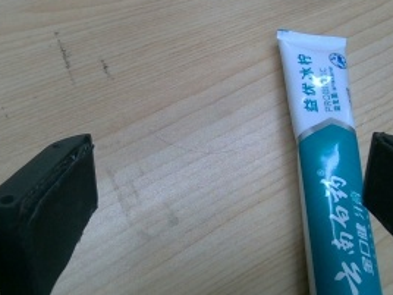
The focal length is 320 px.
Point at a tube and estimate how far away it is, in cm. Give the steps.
Pixel: (330, 191)
Edges: (298, 173), (361, 164)
Apparent size = √((361 − 298)² + (173 − 164)²) = 64 px
Real size ≈ 3.2 cm
Depth = focal length × real size ÷ apparent size = 320 × 3.2 ÷ 64 = 16.0 cm
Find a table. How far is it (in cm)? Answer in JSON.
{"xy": [178, 65], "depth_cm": 20.0}
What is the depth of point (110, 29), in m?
0.207
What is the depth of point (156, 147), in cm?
18.1
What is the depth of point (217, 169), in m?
0.178
